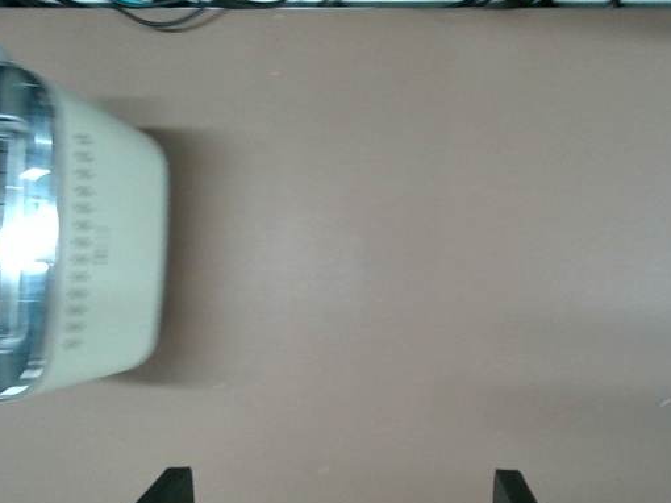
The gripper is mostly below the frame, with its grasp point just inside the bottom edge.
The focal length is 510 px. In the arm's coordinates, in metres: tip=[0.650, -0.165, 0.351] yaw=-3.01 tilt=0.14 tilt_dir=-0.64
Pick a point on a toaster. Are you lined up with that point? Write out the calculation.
Toaster: pixel (44, 237)
Where the gripper would land: (401, 372)
Offset right in the picture ~ -0.246 m
Offset up in the picture ~ 0.119 m
Picture right, in the arm's axes = (cos(yaw), sin(yaw)) = (cos(-3.01), sin(-3.01)) = (-0.991, -0.131)
Picture up, in the arm's axes = (-sin(yaw), cos(yaw)) = (0.131, -0.991)
Move = offset right * picture right + offset up * picture up = -0.246 * (-0.991, -0.131) + 0.119 * (0.131, -0.991) = (0.259, -0.086) m
New position = tip + move = (0.650, -0.165) + (0.259, -0.086) = (0.909, -0.251) m
Distance to move = sqrt(0.259**2 + (-0.086)**2) = 0.273 m
Lined up (within 0.02 m)? 0.273 >= 0.02, so no
